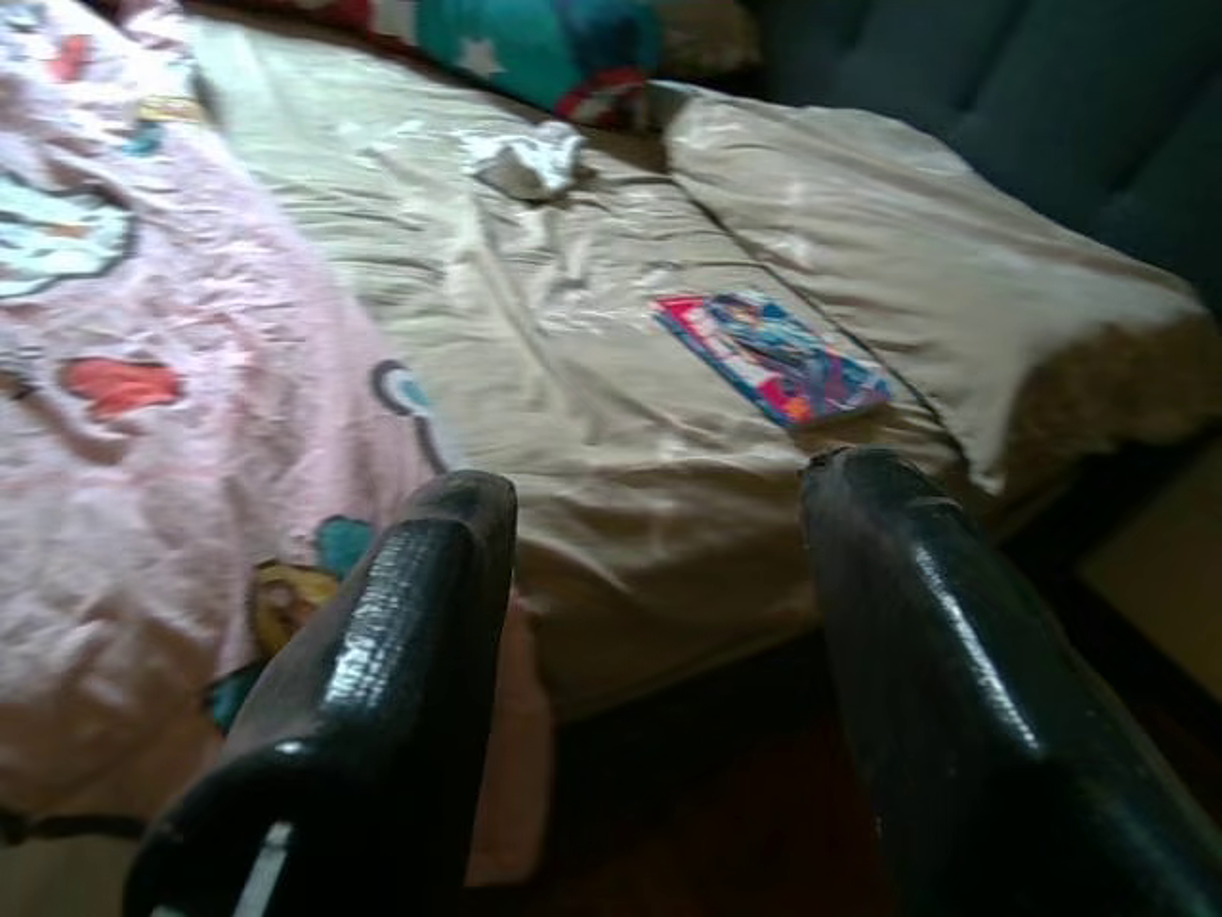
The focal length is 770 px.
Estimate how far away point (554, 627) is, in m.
0.54
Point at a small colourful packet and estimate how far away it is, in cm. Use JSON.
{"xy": [776, 360], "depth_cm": 76.7}
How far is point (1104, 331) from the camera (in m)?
0.78
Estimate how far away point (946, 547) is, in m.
0.07
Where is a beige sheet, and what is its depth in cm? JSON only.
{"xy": [575, 344], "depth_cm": 70.6}
